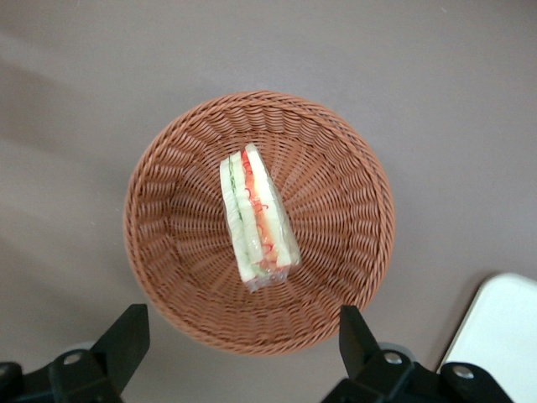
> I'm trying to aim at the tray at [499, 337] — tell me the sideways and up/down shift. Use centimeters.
right 32 and down 16
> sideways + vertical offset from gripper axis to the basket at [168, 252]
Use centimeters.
left 11 and down 4
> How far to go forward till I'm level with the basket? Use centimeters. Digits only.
23
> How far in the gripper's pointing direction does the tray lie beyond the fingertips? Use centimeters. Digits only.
24
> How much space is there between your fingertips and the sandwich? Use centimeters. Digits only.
14
